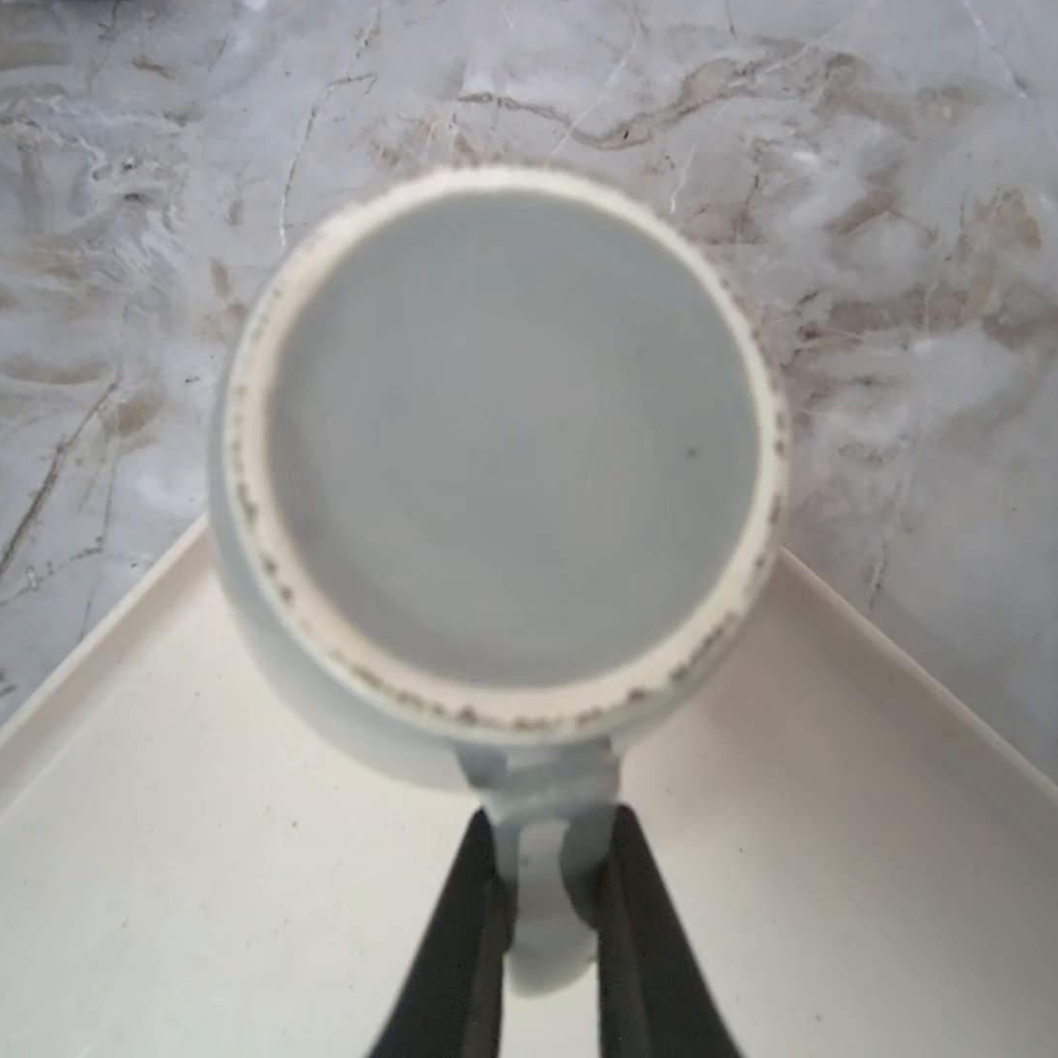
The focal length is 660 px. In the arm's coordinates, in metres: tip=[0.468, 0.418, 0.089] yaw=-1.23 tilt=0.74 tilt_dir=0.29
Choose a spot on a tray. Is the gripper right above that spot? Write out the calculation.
Tray: pixel (160, 880)
Where the gripper would land: (557, 843)
Offset right in the picture: about -0.085 m
Offset up in the picture: about -0.020 m
Picture right, in the arm's axes = (cos(yaw), sin(yaw)) = (cos(-1.23), sin(-1.23)) = (0.334, -0.942)
Picture up, in the arm's axes = (-sin(yaw), cos(yaw)) = (0.942, 0.334)
Move = offset right * picture right + offset up * picture up = -0.085 * (0.334, -0.942) + (-0.020) * (0.942, 0.334) = (-0.047, 0.073) m
New position = tip + move = (0.468, 0.418) + (-0.047, 0.073) = (0.421, 0.491) m
Length of the move = sqrt((-0.047)^2 + 0.073^2) = 0.087 m
Lined up (within 0.02 m)? 0.087 >= 0.02, so no
